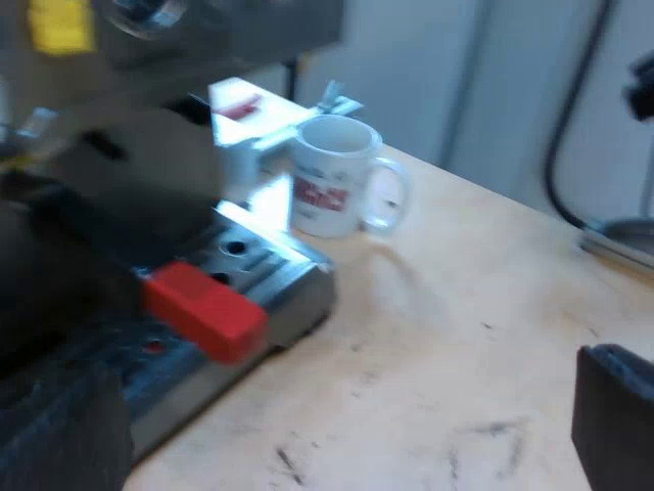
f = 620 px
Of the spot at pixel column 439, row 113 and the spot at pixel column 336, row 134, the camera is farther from the spot at pixel column 439, row 113.
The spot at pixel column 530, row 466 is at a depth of 17 inches.
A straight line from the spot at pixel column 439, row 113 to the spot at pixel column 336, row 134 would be 34 inches long.
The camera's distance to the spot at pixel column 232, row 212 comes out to 21 inches.
